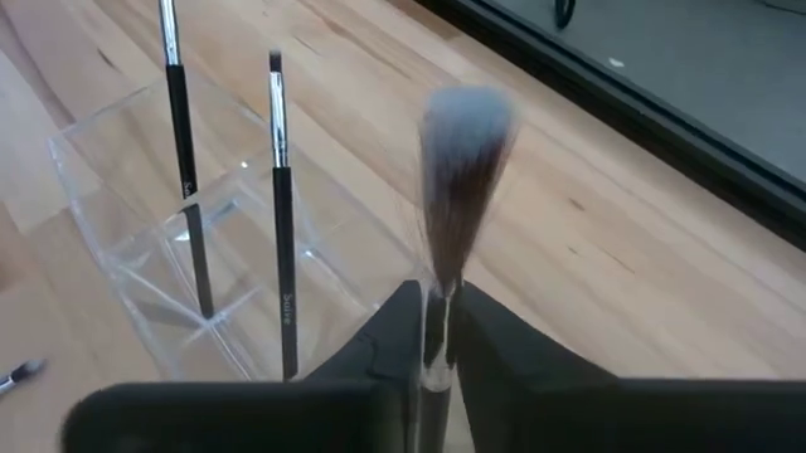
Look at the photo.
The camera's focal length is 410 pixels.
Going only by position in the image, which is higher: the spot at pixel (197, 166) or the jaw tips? the spot at pixel (197, 166)
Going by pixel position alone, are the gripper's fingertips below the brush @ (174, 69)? yes
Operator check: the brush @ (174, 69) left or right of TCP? left
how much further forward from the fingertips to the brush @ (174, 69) 0.061 metres
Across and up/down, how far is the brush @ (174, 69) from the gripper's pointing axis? left: 0.091 metres and up: 0.058 metres
